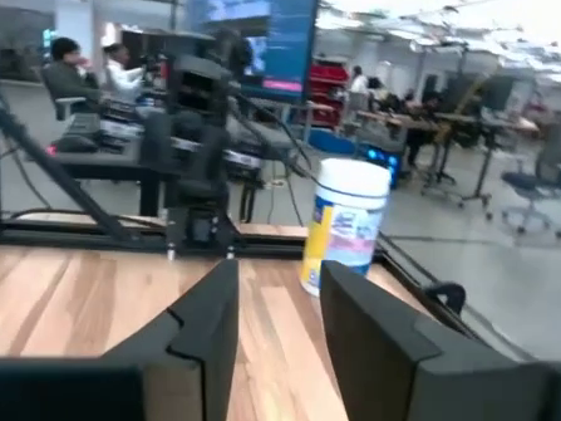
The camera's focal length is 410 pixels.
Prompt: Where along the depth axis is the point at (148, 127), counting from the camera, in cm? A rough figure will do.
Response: 40 centimeters

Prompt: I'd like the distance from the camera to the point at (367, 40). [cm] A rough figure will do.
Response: 537 centimeters

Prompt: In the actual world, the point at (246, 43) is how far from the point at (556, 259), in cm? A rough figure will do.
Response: 388 centimeters

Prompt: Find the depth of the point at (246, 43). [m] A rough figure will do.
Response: 0.77 meters

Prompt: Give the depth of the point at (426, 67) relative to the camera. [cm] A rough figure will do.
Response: 540 centimeters

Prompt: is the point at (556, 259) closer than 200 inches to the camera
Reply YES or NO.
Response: YES

